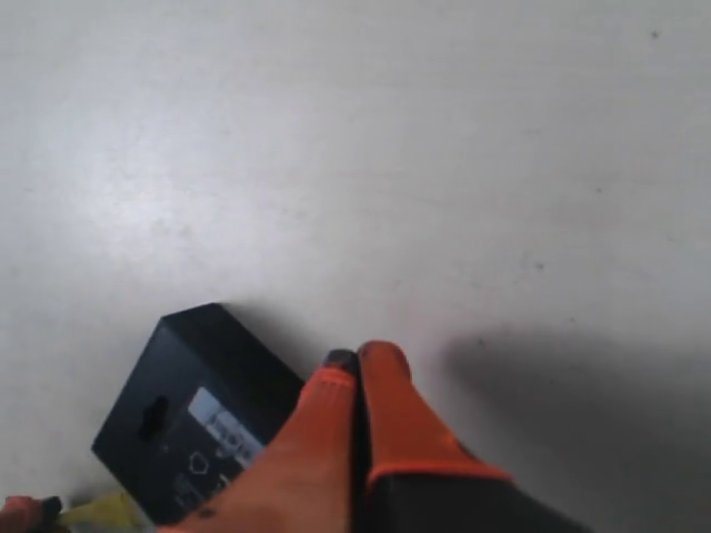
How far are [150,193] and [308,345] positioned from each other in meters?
0.078

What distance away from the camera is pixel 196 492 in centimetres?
15.6

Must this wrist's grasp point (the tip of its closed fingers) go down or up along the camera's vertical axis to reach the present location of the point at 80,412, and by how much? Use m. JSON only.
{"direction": "down", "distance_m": 0.031}

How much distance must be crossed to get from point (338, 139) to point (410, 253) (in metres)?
0.039

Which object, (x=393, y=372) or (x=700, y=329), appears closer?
(x=393, y=372)

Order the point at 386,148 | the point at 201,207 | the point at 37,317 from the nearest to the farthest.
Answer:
the point at 386,148 < the point at 201,207 < the point at 37,317

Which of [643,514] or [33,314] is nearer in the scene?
[643,514]

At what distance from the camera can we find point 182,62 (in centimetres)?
18.1

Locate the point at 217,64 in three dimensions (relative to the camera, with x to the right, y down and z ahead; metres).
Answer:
(-0.043, -0.057, 0.175)

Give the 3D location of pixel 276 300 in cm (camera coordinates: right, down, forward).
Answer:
(-2.4, 1.8, 17.1)

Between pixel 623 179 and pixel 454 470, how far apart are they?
8.7 centimetres

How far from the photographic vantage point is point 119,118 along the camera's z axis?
0.194 meters

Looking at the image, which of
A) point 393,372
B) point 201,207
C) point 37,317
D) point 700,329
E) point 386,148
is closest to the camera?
point 393,372

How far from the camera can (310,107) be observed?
162 millimetres

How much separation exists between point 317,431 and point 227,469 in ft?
0.263

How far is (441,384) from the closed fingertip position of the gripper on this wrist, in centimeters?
3.8

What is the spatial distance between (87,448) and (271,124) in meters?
0.143

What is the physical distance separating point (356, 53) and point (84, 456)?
178mm

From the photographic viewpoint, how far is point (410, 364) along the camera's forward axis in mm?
154

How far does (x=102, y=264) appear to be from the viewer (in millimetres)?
202

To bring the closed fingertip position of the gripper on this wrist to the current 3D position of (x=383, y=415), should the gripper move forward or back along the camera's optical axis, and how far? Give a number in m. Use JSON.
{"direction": "back", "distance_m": 0.032}

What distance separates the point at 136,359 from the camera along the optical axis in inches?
7.77

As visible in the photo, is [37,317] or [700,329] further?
[37,317]

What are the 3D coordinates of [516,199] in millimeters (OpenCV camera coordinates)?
(41, -11, 139)

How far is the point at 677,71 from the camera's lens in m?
0.122

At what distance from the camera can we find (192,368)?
0.506 feet

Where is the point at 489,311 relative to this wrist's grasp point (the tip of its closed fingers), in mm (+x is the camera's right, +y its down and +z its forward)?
(34, -16, 23)
